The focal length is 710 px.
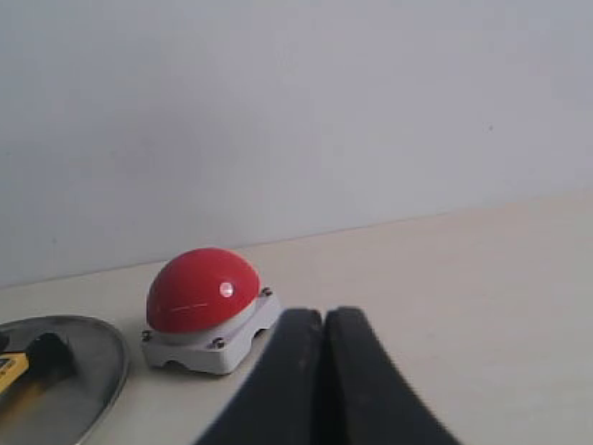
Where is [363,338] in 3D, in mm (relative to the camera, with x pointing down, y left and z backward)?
(17, -10, -106)

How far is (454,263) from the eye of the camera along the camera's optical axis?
604 millimetres

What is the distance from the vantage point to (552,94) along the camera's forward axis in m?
0.64

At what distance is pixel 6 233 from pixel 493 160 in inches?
19.71

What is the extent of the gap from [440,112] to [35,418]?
421mm

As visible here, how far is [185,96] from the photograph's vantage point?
2.190 feet

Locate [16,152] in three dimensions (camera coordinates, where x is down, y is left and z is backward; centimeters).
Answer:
(-7.0, 27.7, -71.1)

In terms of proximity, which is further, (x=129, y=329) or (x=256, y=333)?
(x=129, y=329)

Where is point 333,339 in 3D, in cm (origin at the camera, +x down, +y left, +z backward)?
(1.7, -0.5, -10.4)

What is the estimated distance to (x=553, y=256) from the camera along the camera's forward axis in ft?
1.91

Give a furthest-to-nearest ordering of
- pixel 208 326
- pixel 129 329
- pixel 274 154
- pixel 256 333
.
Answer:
pixel 274 154 → pixel 129 329 → pixel 256 333 → pixel 208 326

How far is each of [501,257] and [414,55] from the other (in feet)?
0.64

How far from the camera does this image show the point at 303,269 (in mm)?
659

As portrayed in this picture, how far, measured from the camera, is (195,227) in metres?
0.73

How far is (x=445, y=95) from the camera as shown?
644mm

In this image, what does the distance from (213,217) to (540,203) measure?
32.2 centimetres

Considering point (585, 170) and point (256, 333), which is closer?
point (256, 333)

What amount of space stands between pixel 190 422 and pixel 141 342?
0.09 m

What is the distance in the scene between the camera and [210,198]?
0.71 m

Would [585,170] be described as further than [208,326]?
Yes

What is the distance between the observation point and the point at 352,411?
0.283 ft

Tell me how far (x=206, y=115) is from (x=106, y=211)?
0.495 feet

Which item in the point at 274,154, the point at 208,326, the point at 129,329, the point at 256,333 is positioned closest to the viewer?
the point at 208,326
